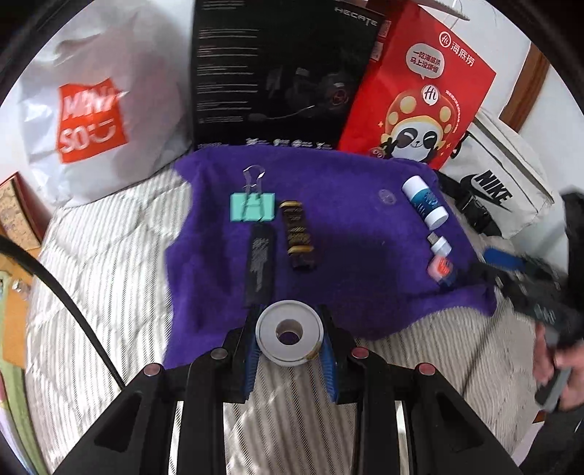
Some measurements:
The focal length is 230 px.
From where the picture was taken, point (245,68) is about 181 mm away.
From the camera, point (240,174) is more distant than point (140,120) by 85 mm.
Of point (251,94) and point (450,137), the more remote from the camera is point (450,137).
The depth of point (404,142) is 280 mm.
The distance separating point (240,174) and point (251,94) is roughly 101 mm.
Looking through the camera, point (154,240) is about 198 mm away.
